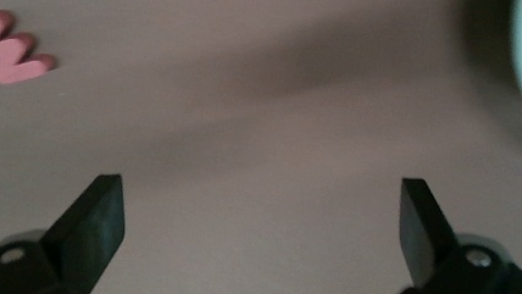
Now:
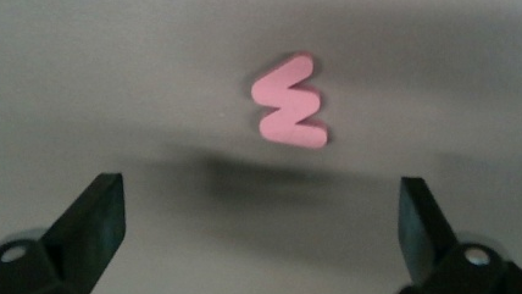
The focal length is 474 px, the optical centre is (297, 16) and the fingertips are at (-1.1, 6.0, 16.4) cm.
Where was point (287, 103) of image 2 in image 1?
[1, 53]
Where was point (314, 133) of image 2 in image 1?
[34, 65]
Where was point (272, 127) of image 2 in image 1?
[2, 73]
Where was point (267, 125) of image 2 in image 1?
out of view
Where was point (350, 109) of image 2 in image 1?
[57, 37]
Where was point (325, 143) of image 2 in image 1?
[48, 68]
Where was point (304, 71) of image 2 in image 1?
out of view
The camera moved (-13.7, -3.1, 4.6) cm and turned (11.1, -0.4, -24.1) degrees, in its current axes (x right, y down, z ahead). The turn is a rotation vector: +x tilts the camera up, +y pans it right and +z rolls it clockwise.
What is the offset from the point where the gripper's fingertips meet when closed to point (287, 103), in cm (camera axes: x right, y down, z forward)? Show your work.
In image 1: (1, 53)
Lens distortion: small
With the camera's turn undone = (1, 53) rotated by (-11.1, 0.4, 24.1) degrees = (-5, 18)
Shift in x = -5 - 287 = -292 px
Pixels from centre = -5 - 297 = -302 px
Depth = (focal length · move right - pixels from centre · move ahead) / shift = (474 · (-13.7) - (-302) · 4.6) / (-292) = (-6493.8 - (-1389.2)) / (-292) = -5104.6 / (-292) = 17.5 cm
Right of the camera = (x - centre x) · depth / focal length = (287 - 297) · 17.5 / 474 = -0.4 cm
Down from the camera = (y - centre y) · depth / focal length = (103 - 16) · 17.5 / 474 = 3.2 cm
Offset = (right, down, depth) - fingertips = (-0.4, 3.2, 17.5) - (-1.1, 6.0, 16.4) = (0.7, -2.8, 1.1) cm
Would the fingertips close on that exact spot? no
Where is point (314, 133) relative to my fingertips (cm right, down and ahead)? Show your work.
In image 1: (34, 65)
Lens distortion: small
With the camera's turn undone = (34, 65) rotated by (-11.1, 0.4, 24.1) degrees = (18, 43)
Shift in x = 18 - 314 = -296 px
Pixels from centre = 18 - 297 = -279 px
Depth = (focal length · move right - pixels from centre · move ahead) / shift = (474 · (-13.7) - (-279) · 4.6) / (-296) = (-6493.8 - (-1283.4)) / (-296) = -5210.4 / (-296) = 17.6 cm
Right of the camera = (x - centre x) · depth / focal length = (314 - 297) · 17.6 / 474 = 0.6 cm
Down from the camera = (y - centre y) · depth / focal length = (133 - 16) · 17.6 / 474 = 4.3 cm
Offset = (right, down, depth) - fingertips = (0.6, 4.3, 17.6) - (-1.1, 6.0, 16.4) = (1.7, -1.7, 1.2) cm
Would the fingertips close on that exact spot? maybe
